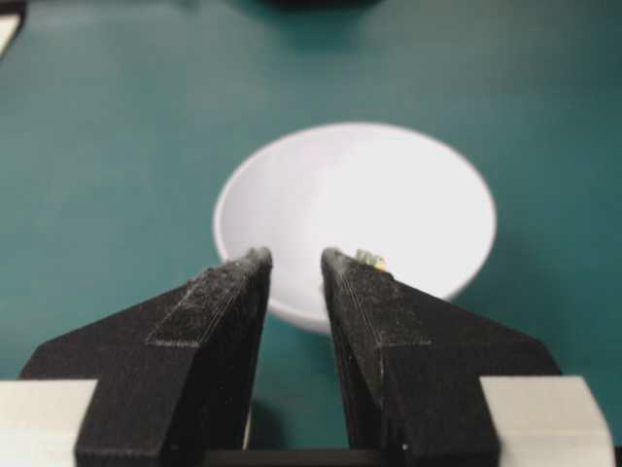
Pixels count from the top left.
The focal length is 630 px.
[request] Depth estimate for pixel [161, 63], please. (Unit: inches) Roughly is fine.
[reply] 23 in.
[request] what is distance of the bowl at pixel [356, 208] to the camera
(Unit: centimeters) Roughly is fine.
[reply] 41 cm.
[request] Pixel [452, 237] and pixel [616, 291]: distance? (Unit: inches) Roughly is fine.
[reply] 4 in.
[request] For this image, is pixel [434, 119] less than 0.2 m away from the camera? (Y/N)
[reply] N.
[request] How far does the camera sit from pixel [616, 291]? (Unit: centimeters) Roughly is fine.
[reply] 38 cm.
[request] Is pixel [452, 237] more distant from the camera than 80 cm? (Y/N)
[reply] N.
